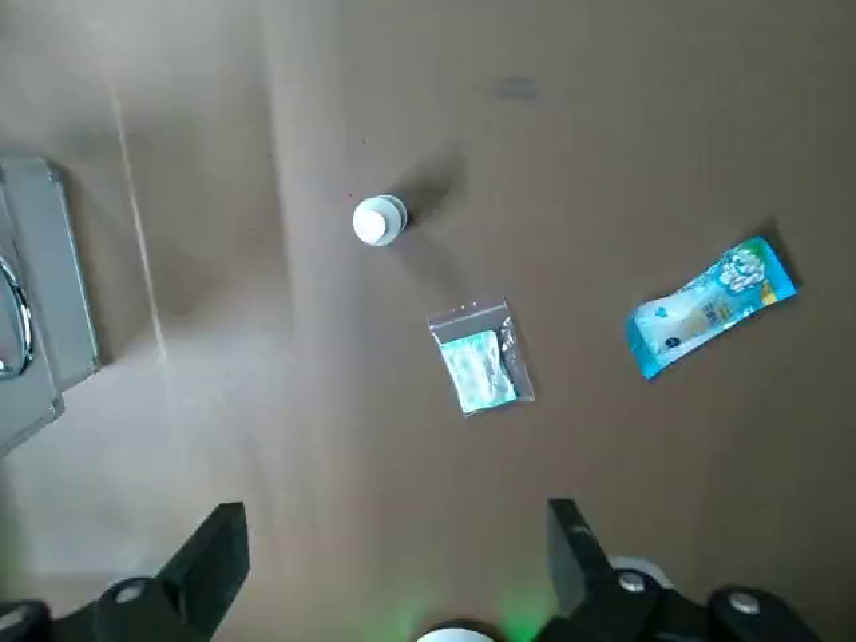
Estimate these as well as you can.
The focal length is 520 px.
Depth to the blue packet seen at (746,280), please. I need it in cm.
Maybe 53.4 centimeters.

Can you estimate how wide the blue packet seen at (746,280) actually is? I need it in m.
Looks like 0.066 meters.

